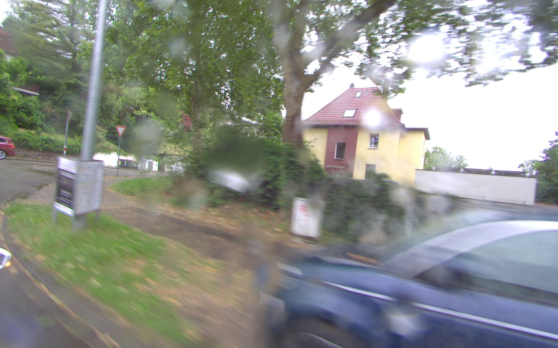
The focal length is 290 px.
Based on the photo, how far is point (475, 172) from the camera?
64.8 ft

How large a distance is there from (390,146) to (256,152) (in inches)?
830

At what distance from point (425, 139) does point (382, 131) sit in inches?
187

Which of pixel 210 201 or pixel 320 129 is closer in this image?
pixel 210 201

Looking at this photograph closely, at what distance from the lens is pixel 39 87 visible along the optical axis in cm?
3489

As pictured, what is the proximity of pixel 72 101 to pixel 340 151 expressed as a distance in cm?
3219

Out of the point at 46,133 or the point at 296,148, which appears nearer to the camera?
the point at 296,148

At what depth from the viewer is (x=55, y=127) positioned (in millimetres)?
34208

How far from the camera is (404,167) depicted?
2712cm

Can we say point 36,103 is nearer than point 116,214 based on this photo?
No

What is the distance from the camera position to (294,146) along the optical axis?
27.2 ft

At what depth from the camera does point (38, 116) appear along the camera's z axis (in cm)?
3079

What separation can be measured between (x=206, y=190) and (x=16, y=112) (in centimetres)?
3099

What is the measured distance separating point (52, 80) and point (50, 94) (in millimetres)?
5736

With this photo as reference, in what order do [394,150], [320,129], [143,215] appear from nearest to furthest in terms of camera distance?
1. [143,215]
2. [394,150]
3. [320,129]

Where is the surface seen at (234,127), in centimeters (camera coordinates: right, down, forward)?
(-152, -174, 948)

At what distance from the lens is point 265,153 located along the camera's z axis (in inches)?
379

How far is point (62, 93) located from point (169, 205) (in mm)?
33047

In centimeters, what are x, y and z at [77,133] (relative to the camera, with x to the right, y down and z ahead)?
(-2412, -549, 3408)

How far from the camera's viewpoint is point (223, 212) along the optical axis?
9.21 metres

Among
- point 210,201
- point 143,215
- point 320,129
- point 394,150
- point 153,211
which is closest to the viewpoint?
point 143,215

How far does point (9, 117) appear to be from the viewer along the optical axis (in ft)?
93.1

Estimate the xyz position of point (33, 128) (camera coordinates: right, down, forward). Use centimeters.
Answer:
(-2625, -544, 3056)
